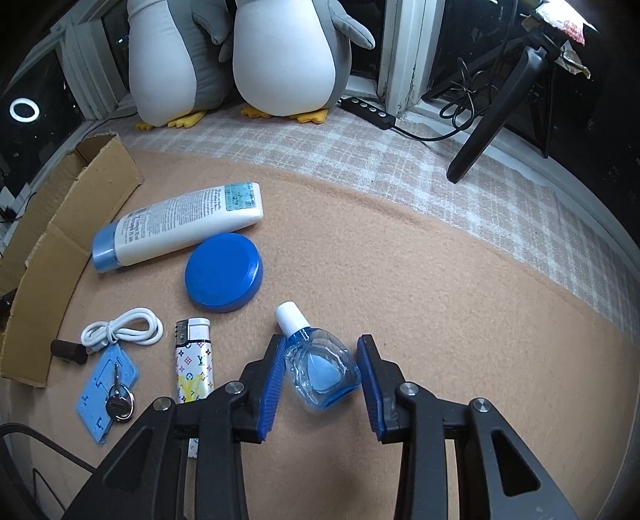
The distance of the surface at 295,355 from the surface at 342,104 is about 10.9 inches.
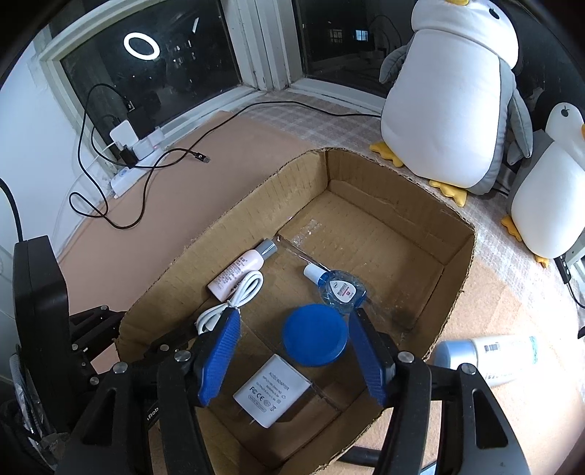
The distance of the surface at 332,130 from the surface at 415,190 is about 8.8 inches.
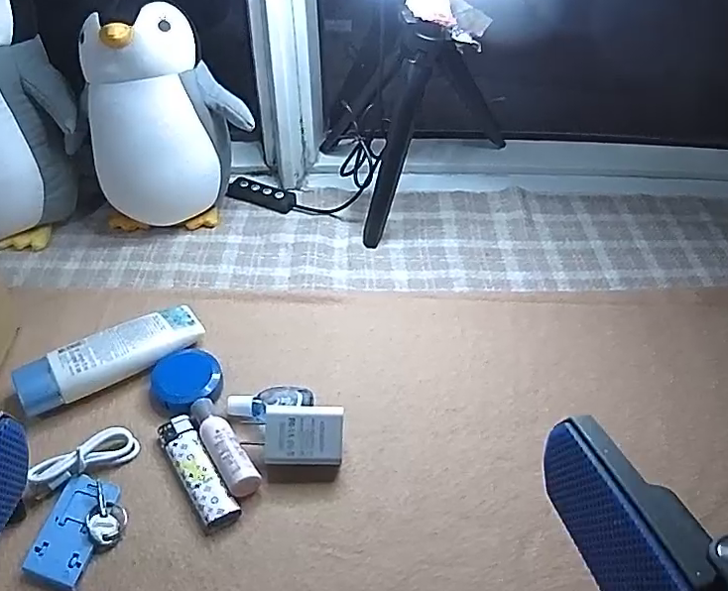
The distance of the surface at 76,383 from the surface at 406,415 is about 8.9 inches.
